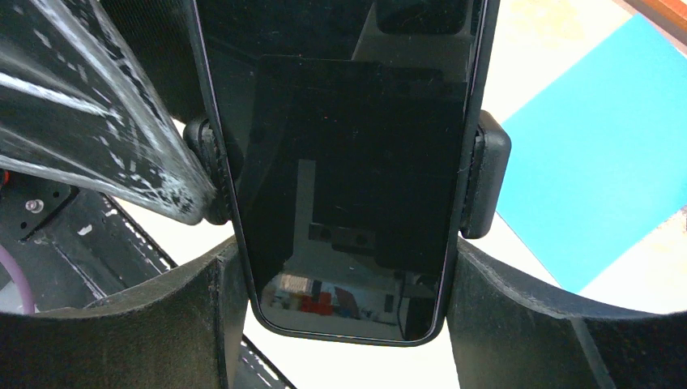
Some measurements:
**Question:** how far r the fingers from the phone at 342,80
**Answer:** 7.5 cm

